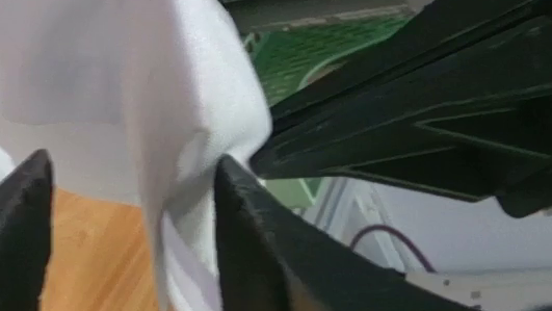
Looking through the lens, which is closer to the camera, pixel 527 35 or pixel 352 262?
pixel 352 262

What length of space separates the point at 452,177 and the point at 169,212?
0.294 feet

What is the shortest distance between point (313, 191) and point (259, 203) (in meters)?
0.517

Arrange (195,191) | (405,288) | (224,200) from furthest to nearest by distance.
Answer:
(195,191) → (224,200) → (405,288)

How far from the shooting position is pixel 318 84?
16.7cm

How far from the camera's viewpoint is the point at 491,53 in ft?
0.533

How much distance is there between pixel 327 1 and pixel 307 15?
0.020 meters

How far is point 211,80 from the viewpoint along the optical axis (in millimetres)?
142

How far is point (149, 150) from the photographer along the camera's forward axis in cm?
14.9

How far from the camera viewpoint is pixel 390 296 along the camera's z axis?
0.079m

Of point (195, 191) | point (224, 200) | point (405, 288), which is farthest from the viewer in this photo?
point (195, 191)

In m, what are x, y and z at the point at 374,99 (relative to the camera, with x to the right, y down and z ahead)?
(0.022, -0.013, 0.164)

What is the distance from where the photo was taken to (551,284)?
78.4 centimetres

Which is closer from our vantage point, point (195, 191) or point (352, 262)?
point (352, 262)

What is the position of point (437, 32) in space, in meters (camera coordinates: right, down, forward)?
(0.037, -0.029, 0.166)

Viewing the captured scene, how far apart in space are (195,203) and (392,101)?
0.051 metres

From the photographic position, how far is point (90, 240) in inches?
20.20

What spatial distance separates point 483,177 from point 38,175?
0.434 feet

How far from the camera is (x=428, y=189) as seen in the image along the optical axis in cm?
20.1

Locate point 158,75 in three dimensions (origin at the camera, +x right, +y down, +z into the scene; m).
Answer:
(-0.026, -0.017, 0.146)

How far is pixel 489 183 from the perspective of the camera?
0.207 m

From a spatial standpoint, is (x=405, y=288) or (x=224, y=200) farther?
(x=224, y=200)

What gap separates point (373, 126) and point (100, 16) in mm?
70
